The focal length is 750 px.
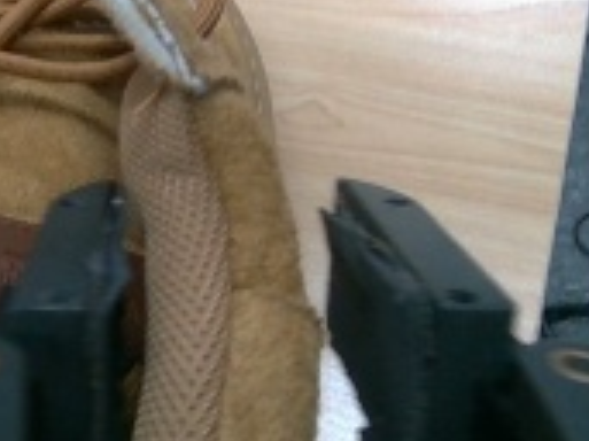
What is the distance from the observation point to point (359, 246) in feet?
0.312

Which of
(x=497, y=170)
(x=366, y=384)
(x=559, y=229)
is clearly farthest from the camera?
(x=559, y=229)

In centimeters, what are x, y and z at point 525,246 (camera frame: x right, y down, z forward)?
(6.6, 0.7, 23.4)

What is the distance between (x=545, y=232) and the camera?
9.27 inches

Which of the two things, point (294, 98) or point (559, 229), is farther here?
point (559, 229)

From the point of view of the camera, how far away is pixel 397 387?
0.084 metres

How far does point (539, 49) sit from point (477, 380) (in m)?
0.211

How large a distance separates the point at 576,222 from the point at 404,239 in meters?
0.919

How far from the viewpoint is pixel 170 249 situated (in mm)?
88

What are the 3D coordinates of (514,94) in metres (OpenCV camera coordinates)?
(0.070, -0.041, 0.259)

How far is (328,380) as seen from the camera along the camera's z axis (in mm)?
214

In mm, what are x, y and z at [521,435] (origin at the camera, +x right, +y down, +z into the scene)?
(20, 19, 73)

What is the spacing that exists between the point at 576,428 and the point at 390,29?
0.735 feet

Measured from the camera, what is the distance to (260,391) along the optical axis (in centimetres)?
8.2

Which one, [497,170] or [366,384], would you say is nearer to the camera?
[366,384]

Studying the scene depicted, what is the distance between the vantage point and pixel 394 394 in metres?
0.085

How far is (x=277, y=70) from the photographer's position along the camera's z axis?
265 mm

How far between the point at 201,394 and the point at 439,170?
0.177m

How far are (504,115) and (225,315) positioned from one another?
0.191 m

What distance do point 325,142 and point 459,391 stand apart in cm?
17.7

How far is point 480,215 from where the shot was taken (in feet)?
0.781

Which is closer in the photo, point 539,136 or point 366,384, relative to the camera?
point 366,384

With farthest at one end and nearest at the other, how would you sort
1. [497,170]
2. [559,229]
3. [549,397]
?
[559,229], [497,170], [549,397]
